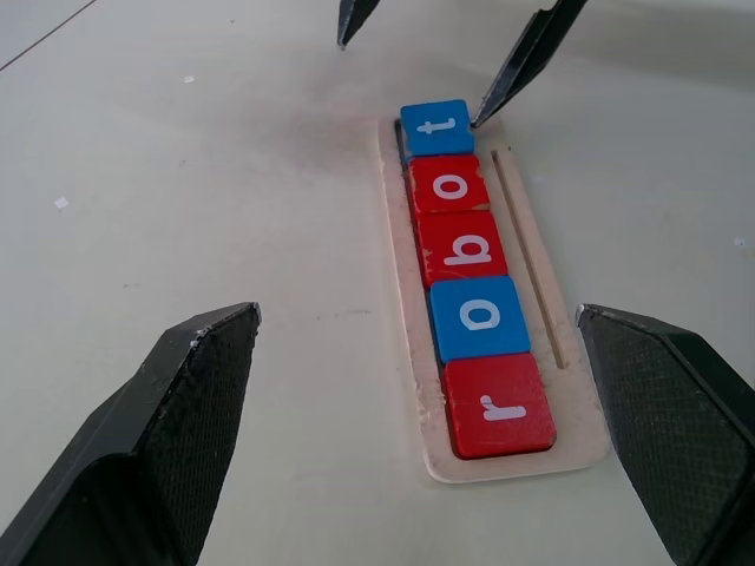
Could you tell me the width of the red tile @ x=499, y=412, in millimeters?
Roughly 32mm

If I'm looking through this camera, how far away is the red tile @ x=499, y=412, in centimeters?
Roughly 14.7cm

